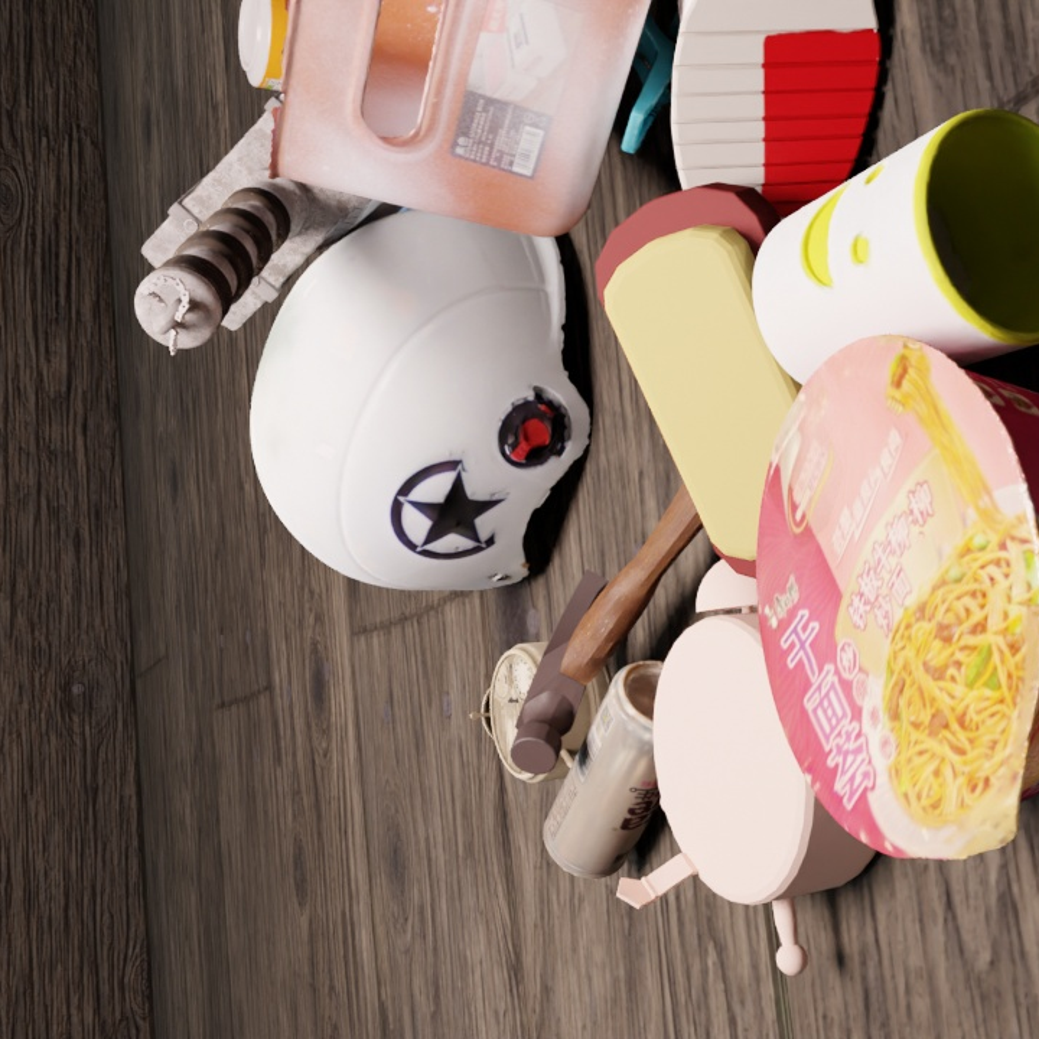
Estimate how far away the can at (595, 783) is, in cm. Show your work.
Opposite edges: (661, 662), (563, 868)
Real size parallel to the image plane ≈ 12.7 cm
Size in the image = √((661 − 563)² + (868 − 662)²) = 228 px
Focal length ≈ 1320 px
Distance = focal length × real size ÷ size in the image = 1320 × 12.7 ÷ 228 = 73.5 cm
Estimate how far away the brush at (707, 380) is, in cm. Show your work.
Opposite edges: (694, 187), (739, 573)
Real size parallel to the image plane ≈ 16.5 cm
Size in the image = √((739 − 694)² + (573 − 187)²) = 389 px
Distance = focal length × real size ÷ size in the image = 1320 × 16.5 ÷ 389 = 56.0 cm
